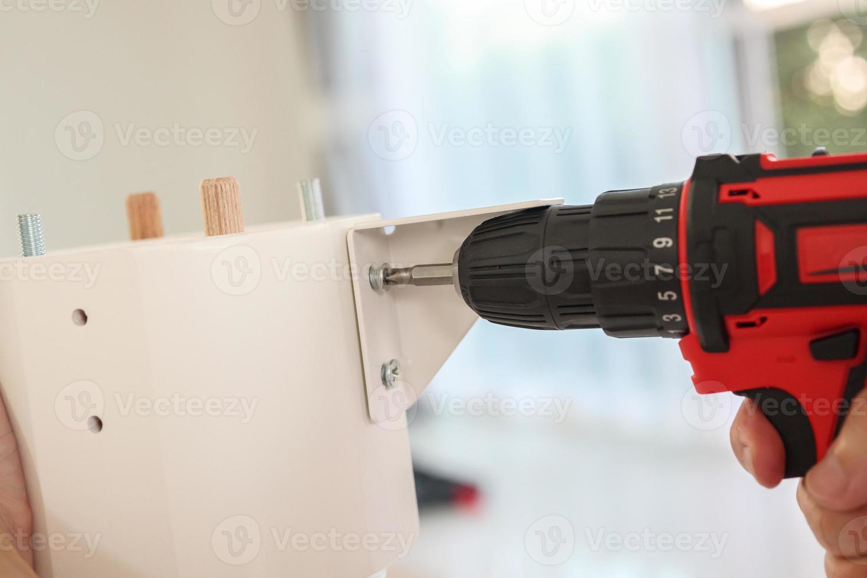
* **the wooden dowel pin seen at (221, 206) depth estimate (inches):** 13
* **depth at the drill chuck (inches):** 12
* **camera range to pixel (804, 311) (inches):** 11
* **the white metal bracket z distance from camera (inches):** 14
